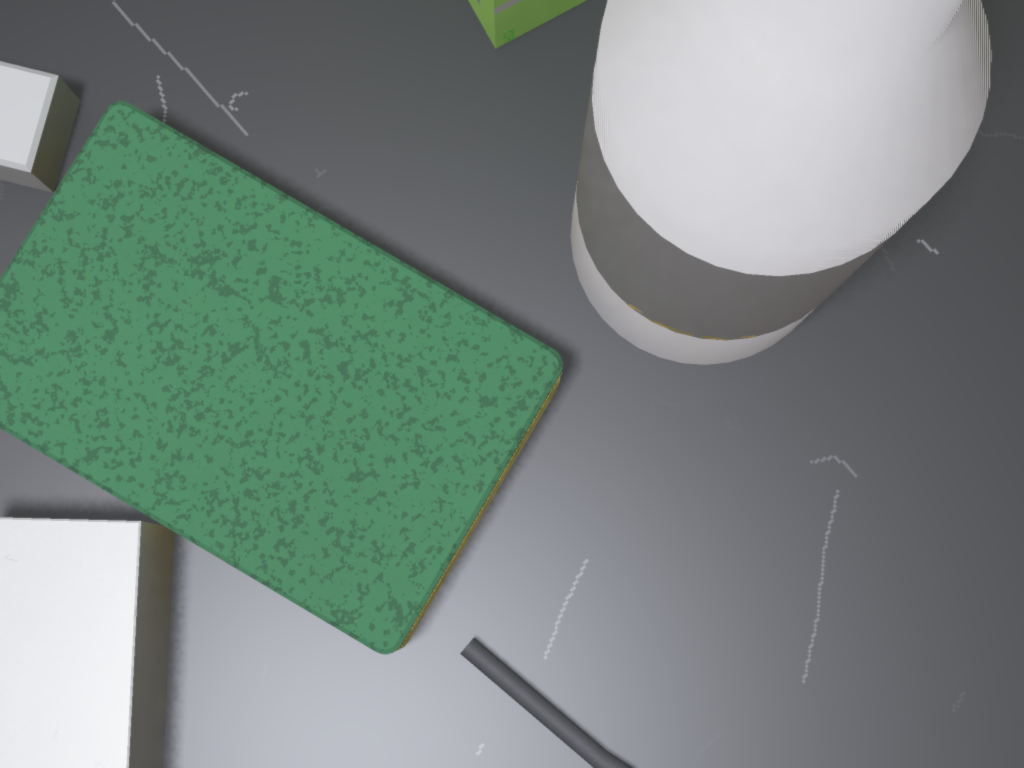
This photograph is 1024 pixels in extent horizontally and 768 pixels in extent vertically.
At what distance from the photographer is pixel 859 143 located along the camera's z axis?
24.9 cm

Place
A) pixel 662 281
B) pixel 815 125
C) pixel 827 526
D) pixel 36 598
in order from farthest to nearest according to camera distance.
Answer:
1. pixel 827 526
2. pixel 36 598
3. pixel 662 281
4. pixel 815 125

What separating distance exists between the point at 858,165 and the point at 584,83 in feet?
0.563

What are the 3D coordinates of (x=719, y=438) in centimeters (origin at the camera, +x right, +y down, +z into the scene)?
(4.7, 1.2, 40.8)

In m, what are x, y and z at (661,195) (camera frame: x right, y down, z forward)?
(0.023, -0.029, 0.275)

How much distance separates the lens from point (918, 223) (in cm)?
41.4

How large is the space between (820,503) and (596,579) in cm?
5.3

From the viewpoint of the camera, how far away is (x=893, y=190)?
0.264 meters

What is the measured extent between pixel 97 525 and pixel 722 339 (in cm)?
13.3

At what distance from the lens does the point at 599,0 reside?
420 millimetres

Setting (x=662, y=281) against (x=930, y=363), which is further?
(x=930, y=363)

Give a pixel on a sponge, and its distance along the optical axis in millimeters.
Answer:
(261, 377), 378 millimeters

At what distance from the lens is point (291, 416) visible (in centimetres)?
37.8

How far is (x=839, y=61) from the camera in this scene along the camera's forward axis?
0.227 metres

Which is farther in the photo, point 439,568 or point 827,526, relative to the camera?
point 827,526

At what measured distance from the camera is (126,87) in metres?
0.418

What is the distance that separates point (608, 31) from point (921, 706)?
0.194m

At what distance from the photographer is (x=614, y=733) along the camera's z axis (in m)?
0.401
